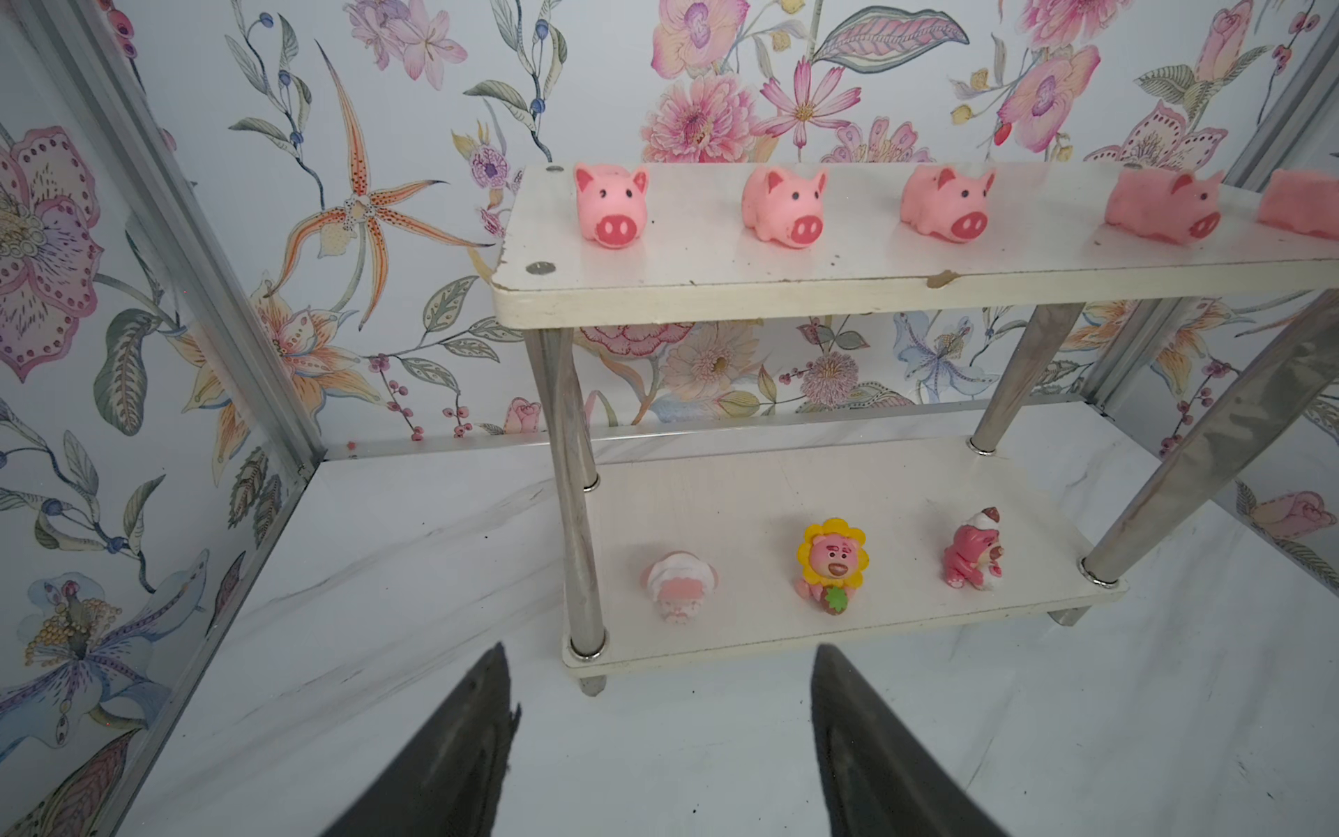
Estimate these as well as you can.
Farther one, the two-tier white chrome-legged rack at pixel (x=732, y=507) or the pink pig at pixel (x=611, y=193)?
The two-tier white chrome-legged rack.

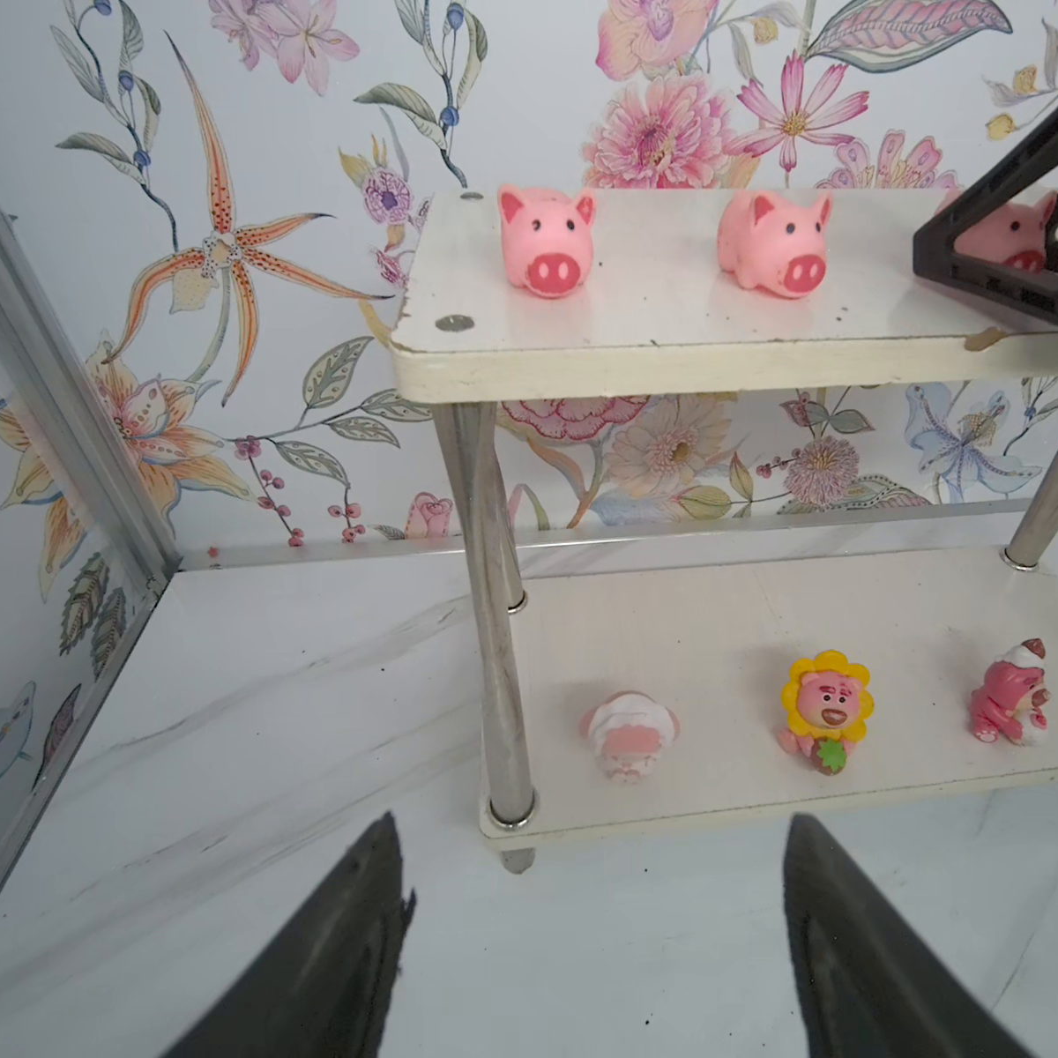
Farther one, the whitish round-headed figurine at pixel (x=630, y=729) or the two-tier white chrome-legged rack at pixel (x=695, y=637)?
The two-tier white chrome-legged rack.

